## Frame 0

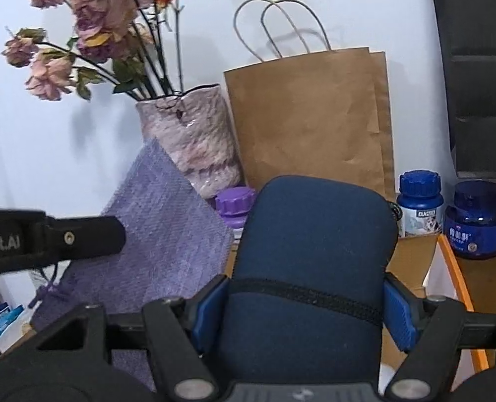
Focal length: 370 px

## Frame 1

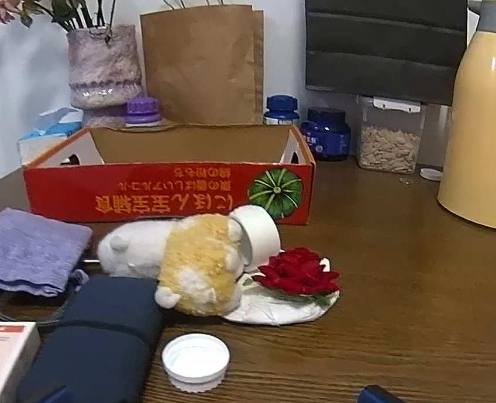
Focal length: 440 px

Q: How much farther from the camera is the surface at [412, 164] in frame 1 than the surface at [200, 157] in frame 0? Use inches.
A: 8.1 inches.
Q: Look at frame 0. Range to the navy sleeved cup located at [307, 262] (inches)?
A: 4.8 inches.
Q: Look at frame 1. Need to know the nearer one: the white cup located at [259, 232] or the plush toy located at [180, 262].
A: The plush toy.
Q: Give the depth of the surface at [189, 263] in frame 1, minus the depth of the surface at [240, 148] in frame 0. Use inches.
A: -9.2 inches.
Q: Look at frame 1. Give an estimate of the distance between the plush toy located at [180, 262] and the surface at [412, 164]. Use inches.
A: 20.4 inches.
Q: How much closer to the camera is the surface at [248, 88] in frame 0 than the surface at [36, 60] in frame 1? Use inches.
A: 14.0 inches.
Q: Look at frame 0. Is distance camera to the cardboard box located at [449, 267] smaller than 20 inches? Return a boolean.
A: True
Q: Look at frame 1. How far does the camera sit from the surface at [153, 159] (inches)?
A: 26.6 inches.
